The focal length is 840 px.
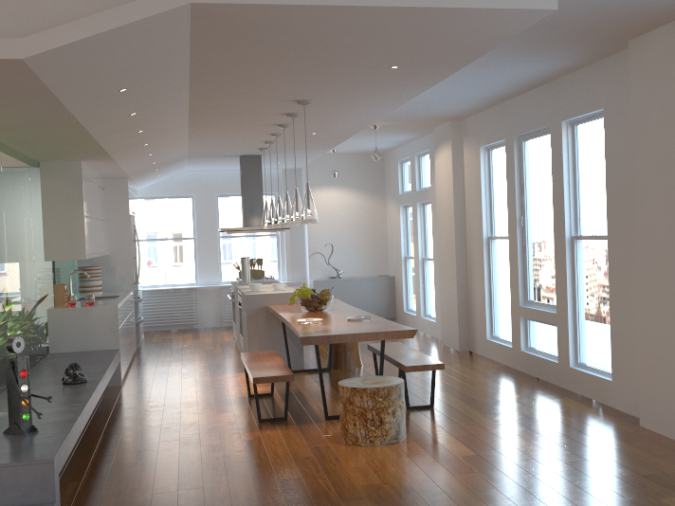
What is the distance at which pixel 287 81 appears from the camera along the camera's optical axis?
5.90 m

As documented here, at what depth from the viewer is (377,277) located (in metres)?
13.2

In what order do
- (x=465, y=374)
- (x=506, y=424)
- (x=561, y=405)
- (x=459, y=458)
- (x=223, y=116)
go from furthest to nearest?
(x=465, y=374), (x=223, y=116), (x=561, y=405), (x=506, y=424), (x=459, y=458)

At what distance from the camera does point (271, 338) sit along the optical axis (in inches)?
355

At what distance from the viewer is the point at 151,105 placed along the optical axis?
6.17m

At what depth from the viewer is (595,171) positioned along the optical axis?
6.85 metres

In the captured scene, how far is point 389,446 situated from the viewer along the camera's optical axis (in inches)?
222

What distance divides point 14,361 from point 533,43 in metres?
3.91

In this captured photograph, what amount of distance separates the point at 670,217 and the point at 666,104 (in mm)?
730

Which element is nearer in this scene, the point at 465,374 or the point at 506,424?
the point at 506,424

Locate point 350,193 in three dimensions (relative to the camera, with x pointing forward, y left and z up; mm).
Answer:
(13559, -209, 955)

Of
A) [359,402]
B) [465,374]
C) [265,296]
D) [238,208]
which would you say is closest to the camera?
[359,402]

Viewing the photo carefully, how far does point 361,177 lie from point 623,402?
7.83 metres

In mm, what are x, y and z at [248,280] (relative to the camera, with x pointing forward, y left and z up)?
(10841, 1135, -347)

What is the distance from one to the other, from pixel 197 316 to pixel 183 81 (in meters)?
8.28

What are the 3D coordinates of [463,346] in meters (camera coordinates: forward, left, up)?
(9.84, -1.48, -1.10)

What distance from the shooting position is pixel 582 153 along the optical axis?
7069mm

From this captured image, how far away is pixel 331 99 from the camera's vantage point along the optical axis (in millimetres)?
6755

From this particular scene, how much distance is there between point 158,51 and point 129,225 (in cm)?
665

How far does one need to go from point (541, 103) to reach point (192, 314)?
303 inches

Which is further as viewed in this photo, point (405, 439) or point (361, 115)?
point (361, 115)

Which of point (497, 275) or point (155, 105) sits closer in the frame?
point (155, 105)

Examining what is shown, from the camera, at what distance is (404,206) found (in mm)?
12783
